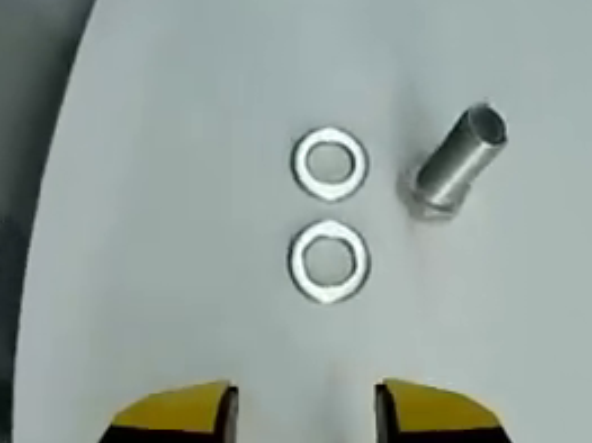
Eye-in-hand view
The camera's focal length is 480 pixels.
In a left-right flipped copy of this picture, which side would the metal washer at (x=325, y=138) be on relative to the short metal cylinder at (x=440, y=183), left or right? right
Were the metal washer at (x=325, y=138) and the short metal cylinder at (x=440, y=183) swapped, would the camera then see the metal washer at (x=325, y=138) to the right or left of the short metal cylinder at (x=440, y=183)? right
